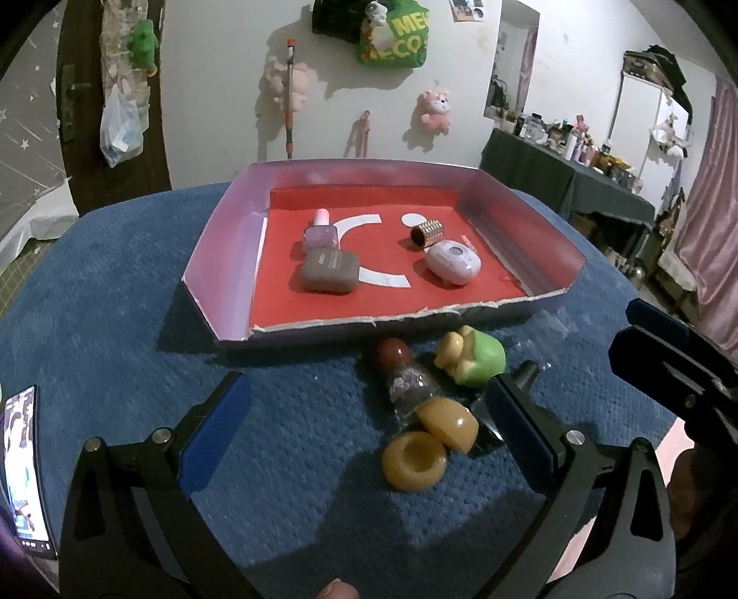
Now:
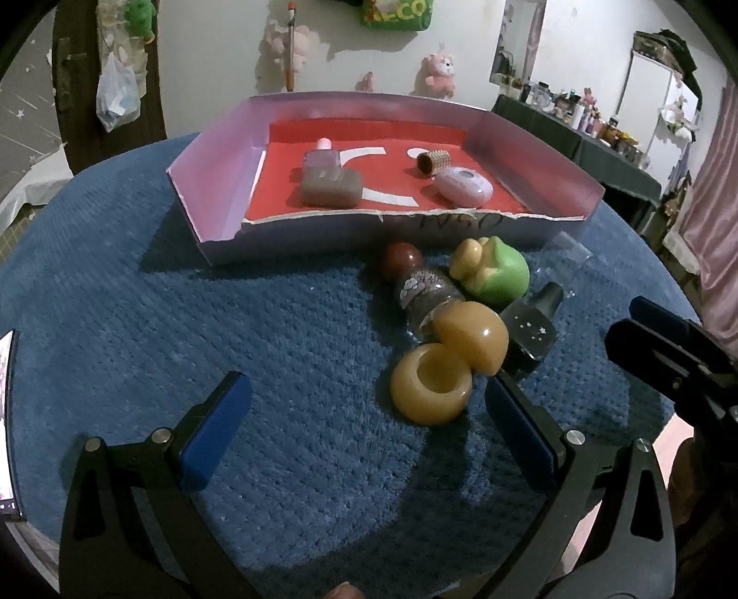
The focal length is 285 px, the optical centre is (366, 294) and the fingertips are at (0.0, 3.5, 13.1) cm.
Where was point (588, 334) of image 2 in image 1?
[561, 402]
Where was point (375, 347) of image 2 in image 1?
[369, 430]
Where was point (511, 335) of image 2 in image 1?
[481, 422]
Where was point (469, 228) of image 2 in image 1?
[454, 318]
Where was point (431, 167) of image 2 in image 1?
[424, 241]
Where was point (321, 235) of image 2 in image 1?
[322, 335]
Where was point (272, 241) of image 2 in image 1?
[279, 340]
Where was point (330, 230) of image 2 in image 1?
[330, 332]
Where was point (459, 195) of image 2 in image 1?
[448, 272]
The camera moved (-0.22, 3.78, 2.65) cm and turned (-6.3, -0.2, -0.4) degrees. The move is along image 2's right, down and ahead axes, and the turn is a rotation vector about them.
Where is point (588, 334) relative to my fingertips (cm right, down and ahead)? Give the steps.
In image 1: (561, 402)
Lens distortion: too large to triangulate
Depth ~ 15.3 cm
Right of the camera ~ 15.5 cm
Down from the camera ~ 2.8 cm
Offset = (right, down, depth) - fingertips = (15.5, 2.8, 15.3) - (0.0, 3.5, 13.1) = (15.5, -0.7, 2.2) cm
Would closing now pinch that exact spot? no
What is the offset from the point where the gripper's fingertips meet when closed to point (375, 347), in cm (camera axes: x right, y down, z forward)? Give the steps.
In image 1: (369, 430)
Lens distortion: too large to triangulate
Depth ~ 13.7 cm
Right of the camera = (x - centre x) * depth / focal length = (375 - 366) * 13.7 / 285 = 0.4 cm
Down from the camera = (y - centre y) * depth / focal length = (347 - 294) * 13.7 / 285 = 2.5 cm
Offset = (right, down, depth) - fingertips = (0.4, 2.5, 13.7) - (0.0, 3.5, 13.1) = (0.4, -1.0, 0.6) cm
Would closing now pinch that exact spot? maybe
